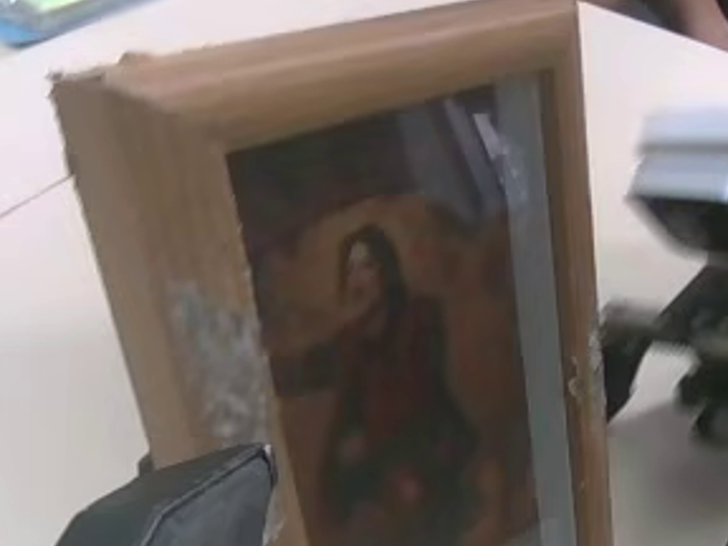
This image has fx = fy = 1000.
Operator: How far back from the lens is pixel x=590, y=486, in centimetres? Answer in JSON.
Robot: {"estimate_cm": 25.5}
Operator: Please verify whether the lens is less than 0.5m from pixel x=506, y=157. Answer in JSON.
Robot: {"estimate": true}
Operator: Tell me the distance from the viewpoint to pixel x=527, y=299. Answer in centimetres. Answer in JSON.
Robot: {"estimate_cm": 23.7}
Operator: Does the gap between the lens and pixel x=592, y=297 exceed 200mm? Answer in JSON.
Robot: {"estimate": true}
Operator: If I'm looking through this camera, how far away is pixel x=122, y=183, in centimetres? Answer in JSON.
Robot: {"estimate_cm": 16.4}
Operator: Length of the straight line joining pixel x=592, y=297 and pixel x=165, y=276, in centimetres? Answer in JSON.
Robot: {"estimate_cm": 11.6}
